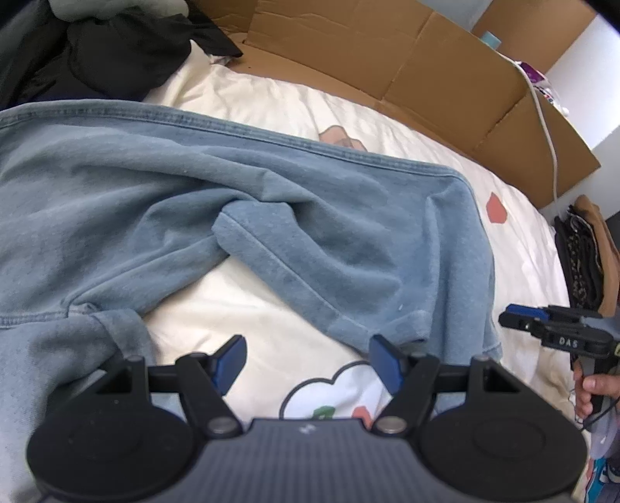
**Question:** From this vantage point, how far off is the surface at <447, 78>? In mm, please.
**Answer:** From the viewpoint of this photo, the surface at <447, 78> is 370 millimetres away.

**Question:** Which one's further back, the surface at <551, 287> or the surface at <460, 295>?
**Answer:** Comparing the surface at <460, 295> and the surface at <551, 287>, the more distant object is the surface at <551, 287>.

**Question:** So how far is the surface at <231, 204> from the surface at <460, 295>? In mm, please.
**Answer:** The surface at <231, 204> and the surface at <460, 295> sit about 219 millimetres from each other.

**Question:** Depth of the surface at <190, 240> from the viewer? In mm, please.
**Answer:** The depth at the surface at <190, 240> is 230 millimetres.

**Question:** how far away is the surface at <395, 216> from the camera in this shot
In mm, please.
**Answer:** The surface at <395, 216> has a depth from the camera of 317 millimetres.

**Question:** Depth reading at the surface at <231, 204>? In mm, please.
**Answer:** The distance between the lens and the surface at <231, 204> is 232 millimetres.

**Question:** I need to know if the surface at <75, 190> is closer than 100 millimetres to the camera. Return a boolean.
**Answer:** false

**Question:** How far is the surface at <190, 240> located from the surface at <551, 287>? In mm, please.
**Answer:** The real-world distance between the surface at <190, 240> and the surface at <551, 287> is approximately 606 millimetres.

